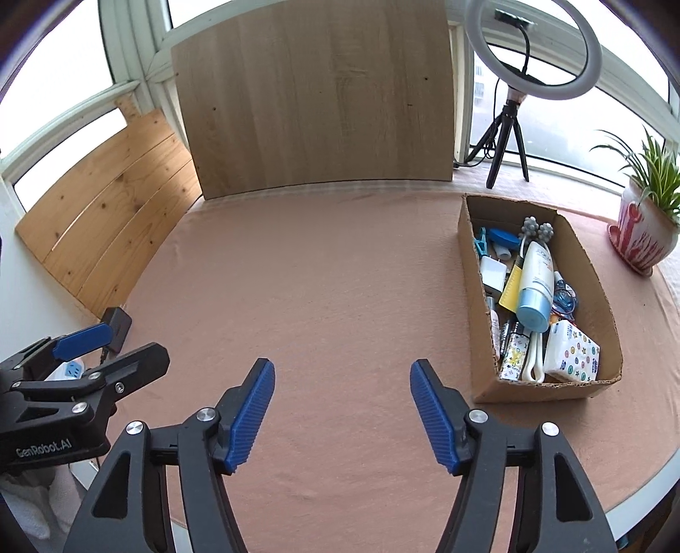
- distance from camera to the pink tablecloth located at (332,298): 30.8 cm.
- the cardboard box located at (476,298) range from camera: 23.3 cm.
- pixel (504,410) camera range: 19.9 cm.
